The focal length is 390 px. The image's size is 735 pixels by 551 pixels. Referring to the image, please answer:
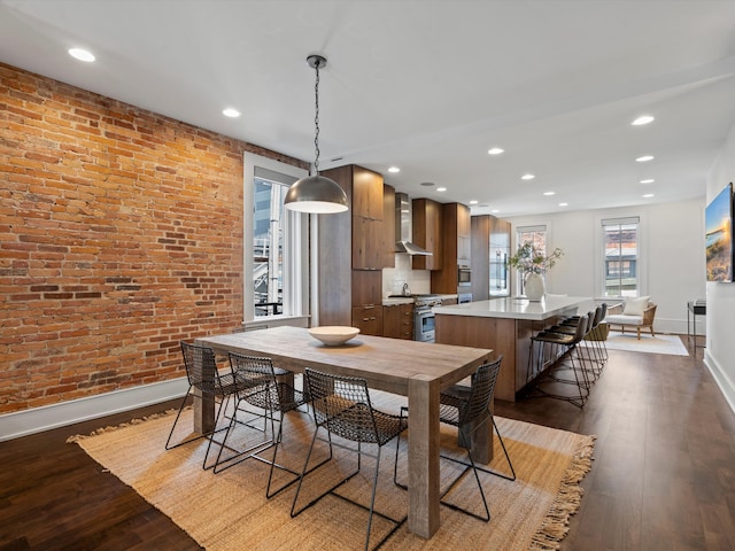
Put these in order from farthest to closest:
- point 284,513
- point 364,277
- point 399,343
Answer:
point 364,277, point 399,343, point 284,513

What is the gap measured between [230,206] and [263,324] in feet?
4.70

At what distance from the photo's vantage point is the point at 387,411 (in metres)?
3.55

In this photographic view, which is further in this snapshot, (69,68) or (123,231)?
(123,231)

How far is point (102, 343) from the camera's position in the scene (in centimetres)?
337

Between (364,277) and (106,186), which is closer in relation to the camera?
(106,186)

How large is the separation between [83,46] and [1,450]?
284 centimetres

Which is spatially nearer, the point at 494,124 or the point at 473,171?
the point at 494,124

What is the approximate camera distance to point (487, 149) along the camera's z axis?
4.60 metres

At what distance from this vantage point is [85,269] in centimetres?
326

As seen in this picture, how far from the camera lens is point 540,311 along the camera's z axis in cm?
393

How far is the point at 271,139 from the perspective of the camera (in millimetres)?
4461

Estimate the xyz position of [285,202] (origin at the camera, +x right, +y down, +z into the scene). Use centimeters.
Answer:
(-61, -54, 288)

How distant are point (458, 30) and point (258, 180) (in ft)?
10.3

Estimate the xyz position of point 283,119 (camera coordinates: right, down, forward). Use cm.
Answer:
(-84, -155, 388)

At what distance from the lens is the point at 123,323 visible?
3.50 metres

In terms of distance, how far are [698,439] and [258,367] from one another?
10.6 feet

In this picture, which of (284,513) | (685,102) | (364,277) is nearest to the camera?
(284,513)

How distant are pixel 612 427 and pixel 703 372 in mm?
2736

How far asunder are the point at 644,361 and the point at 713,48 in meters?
4.28

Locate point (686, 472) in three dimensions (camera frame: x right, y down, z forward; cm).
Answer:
(197, 122, 242)

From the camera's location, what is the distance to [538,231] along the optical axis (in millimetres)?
9562

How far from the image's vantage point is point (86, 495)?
2.20 meters
